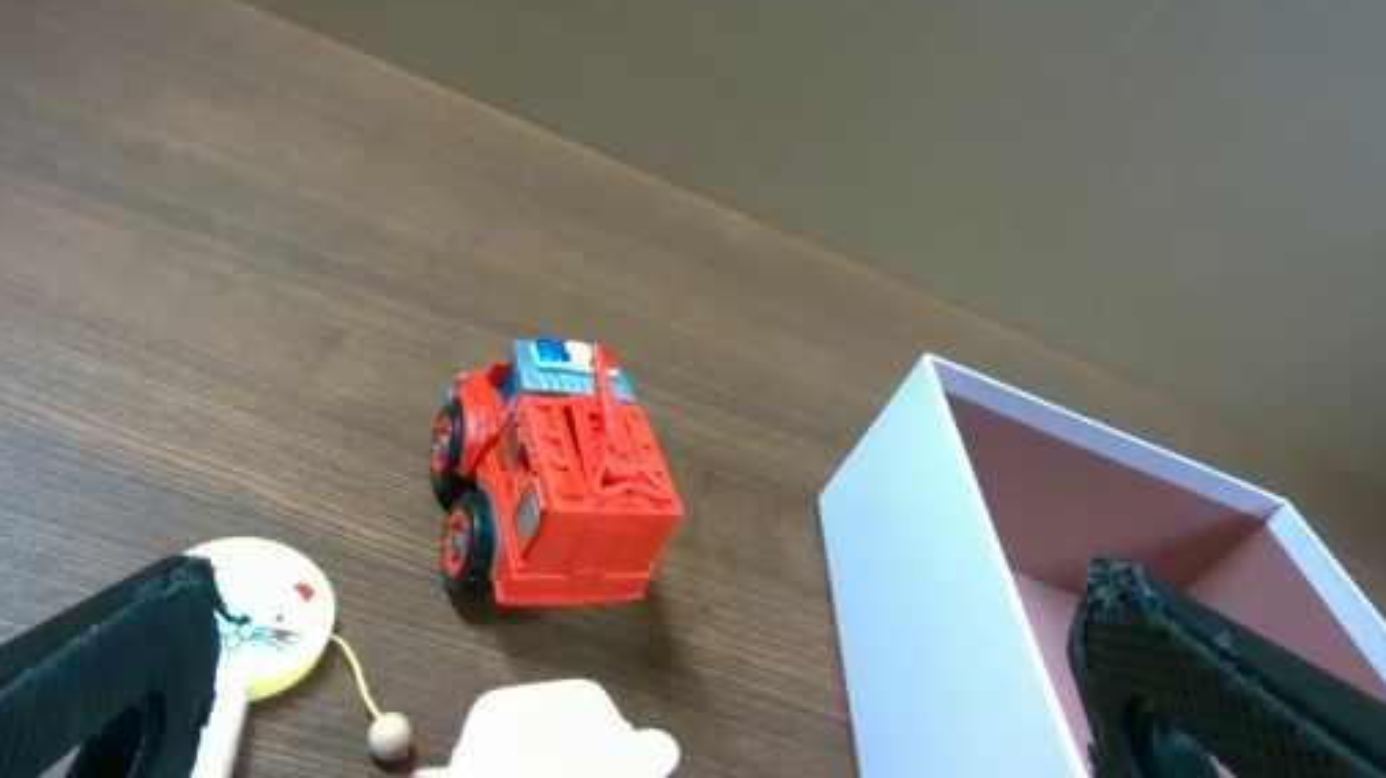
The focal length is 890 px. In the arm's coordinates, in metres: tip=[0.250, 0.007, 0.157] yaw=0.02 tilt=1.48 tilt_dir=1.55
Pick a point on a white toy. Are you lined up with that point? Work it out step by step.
White toy: pixel (562, 732)
Going straight down, the gripper lands: below the picture
Offset right in the picture ≈ 0.033 m
Offset up in the picture ≈ 0.066 m
Picture right, in the arm's axes = (cos(yaw), sin(yaw)) = (cos(0.02), sin(0.02)) = (1.000, 0.020)
Picture up, in the arm's axes = (-sin(yaw), cos(yaw)) = (-0.020, 1.000)
Move = offset right × picture right + offset up × picture up = 0.033 × (1.000, 0.020) + 0.066 × (-0.020, 1.000) = (0.032, 0.067) m
Goal = tip + move = (0.250, 0.007) + (0.032, 0.067) = (0.282, 0.074) m
Distance to move = √(0.032² + 0.067²) = 0.074 m
Lined up (within 0.02 m)? 0.074 ≥ 0.02, so no
